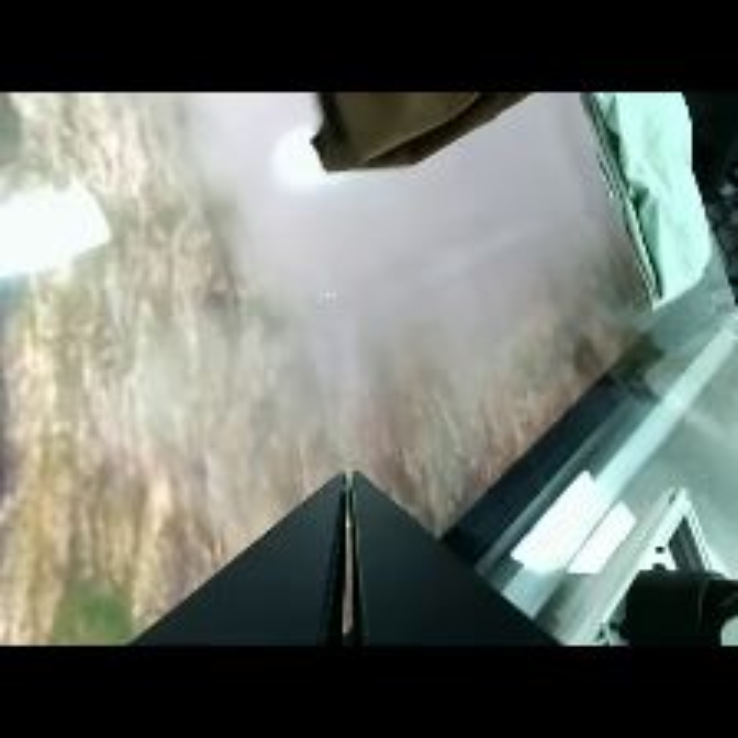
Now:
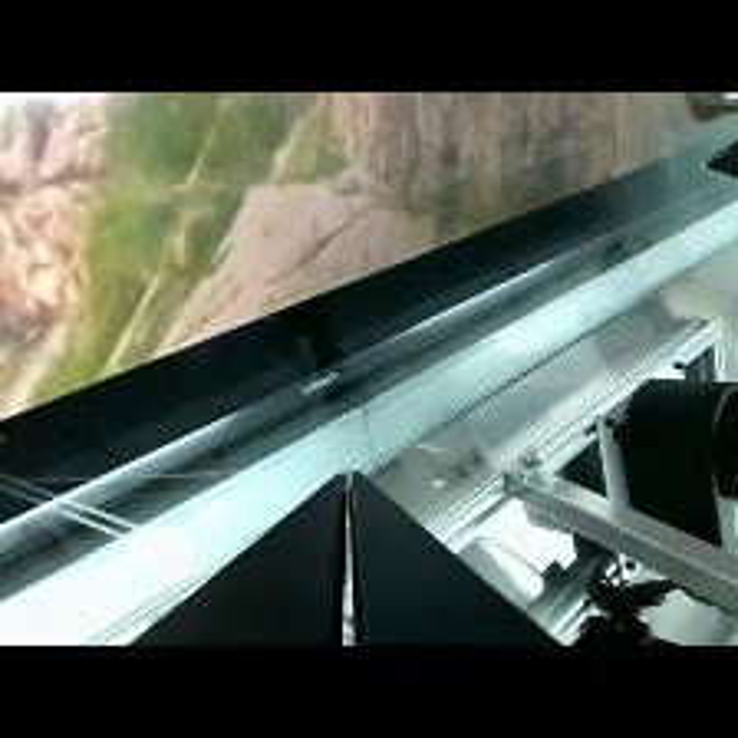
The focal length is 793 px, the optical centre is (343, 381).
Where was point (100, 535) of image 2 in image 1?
out of view
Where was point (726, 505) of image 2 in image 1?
out of view
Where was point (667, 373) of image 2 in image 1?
[651, 559]
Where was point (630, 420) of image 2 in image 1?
[630, 615]
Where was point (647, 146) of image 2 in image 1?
[593, 373]
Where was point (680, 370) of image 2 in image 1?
[662, 553]
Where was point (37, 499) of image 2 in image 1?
out of view
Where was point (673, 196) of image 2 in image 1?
[624, 400]
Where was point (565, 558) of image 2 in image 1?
out of view
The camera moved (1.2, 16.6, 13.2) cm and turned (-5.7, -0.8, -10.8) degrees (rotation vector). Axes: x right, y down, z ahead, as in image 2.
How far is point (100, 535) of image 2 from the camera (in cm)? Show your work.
Same point in image 1: out of view, so can't triangulate
Depth ≈ 36.1 cm
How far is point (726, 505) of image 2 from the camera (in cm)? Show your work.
Same point in image 1: out of view, so can't triangulate
Depth ≈ 61.1 cm
